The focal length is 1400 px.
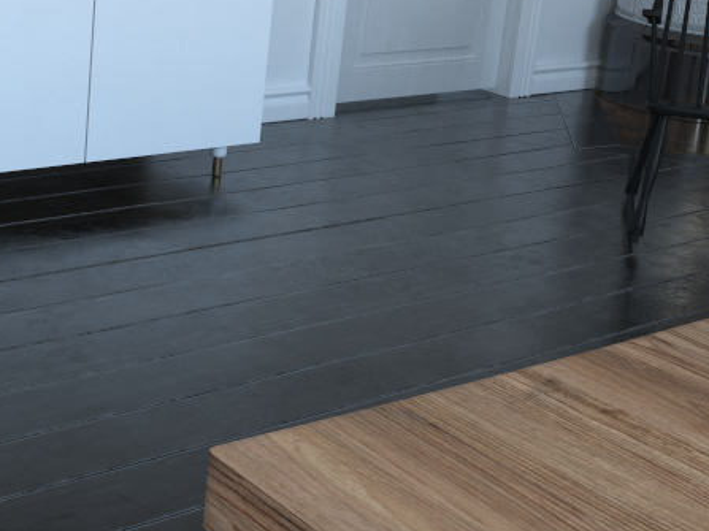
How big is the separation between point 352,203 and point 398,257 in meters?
0.44

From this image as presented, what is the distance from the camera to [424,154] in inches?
183

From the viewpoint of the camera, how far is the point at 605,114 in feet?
18.1

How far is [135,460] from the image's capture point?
246 cm

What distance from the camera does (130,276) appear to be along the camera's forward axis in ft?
10.8

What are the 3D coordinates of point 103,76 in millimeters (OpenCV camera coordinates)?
(-667, -502, 3656)

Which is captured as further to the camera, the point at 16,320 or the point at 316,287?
the point at 316,287

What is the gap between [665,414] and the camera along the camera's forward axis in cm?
117

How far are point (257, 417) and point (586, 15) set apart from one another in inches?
141

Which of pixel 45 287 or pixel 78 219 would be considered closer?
pixel 45 287

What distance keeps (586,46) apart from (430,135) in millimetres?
1285

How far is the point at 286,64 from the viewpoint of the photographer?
481 centimetres

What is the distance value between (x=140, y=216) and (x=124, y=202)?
13 cm

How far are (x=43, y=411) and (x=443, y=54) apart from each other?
316 cm

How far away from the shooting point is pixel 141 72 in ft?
12.2

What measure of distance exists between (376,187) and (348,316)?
106 cm

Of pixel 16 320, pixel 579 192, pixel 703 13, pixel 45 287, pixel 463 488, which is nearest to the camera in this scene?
pixel 463 488

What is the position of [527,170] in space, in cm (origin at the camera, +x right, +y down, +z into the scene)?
(56, -31, 459)

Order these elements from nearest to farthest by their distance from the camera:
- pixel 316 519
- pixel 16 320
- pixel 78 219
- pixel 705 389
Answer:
pixel 316 519 → pixel 705 389 → pixel 16 320 → pixel 78 219

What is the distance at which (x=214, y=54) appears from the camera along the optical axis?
12.7 ft

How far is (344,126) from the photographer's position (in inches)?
192

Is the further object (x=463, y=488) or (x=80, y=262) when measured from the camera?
(x=80, y=262)

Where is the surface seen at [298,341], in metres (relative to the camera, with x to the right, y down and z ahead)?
(-0.12, 0.16, 3.04)
